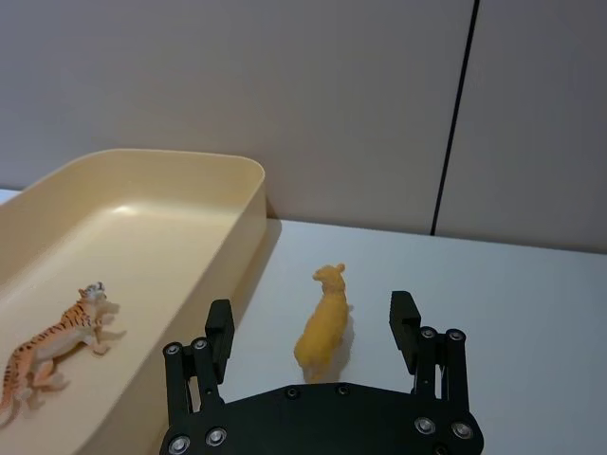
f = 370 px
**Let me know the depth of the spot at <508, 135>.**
Close to 34.5 centimetres.

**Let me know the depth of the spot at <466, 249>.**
Close to 40.5 centimetres.

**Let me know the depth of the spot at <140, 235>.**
Close to 45.0 centimetres.

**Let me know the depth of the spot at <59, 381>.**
Close to 30.6 centimetres.

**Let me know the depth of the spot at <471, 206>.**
Close to 40.7 centimetres.

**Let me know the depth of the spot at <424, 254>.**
Close to 40.6 centimetres.

